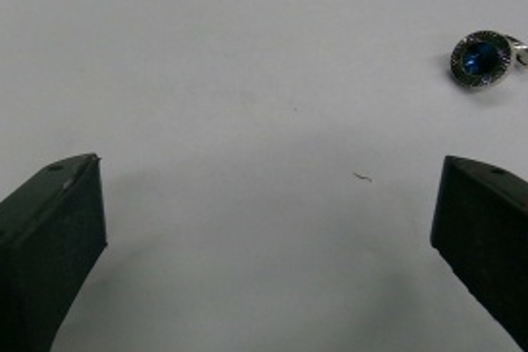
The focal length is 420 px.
| width (the blue-stoned cufflink) | 1.7 cm |
